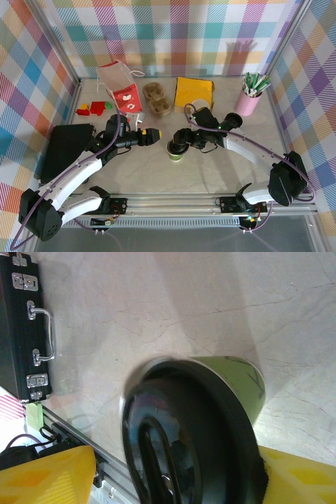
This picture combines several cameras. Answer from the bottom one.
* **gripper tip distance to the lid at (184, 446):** 18 mm
